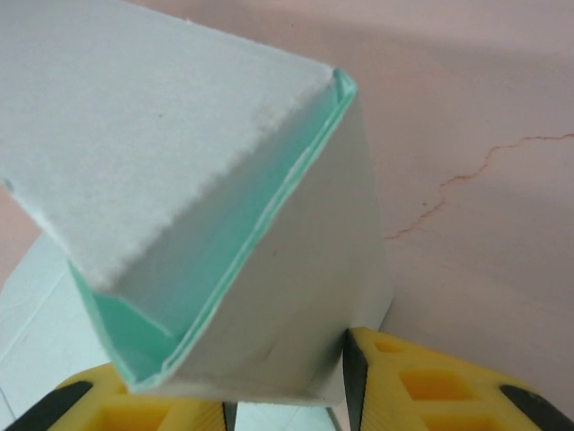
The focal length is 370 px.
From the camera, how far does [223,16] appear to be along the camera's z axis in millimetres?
218

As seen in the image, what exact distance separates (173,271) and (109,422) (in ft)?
0.11

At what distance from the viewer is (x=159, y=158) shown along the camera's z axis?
4.7cm

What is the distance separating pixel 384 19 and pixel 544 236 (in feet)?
0.39

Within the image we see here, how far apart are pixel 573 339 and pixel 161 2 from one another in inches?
11.27

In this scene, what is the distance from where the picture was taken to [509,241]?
12.2 cm

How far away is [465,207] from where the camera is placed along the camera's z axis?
0.431ft

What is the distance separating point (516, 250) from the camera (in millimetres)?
121

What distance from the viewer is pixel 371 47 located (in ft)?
0.56

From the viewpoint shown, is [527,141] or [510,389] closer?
[510,389]

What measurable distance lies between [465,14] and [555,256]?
0.11 meters

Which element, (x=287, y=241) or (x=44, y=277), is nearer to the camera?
(x=287, y=241)

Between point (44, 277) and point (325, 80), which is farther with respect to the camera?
point (44, 277)

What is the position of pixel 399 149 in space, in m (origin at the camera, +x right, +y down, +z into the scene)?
(0.045, -0.026, 0.148)

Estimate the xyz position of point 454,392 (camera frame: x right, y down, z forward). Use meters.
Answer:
(0.030, 0.032, 0.066)

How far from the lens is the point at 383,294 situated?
11.3 centimetres

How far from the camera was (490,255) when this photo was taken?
0.12m

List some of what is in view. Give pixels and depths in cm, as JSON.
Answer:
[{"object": "paper box", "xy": [223, 221], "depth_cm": 4.6}]
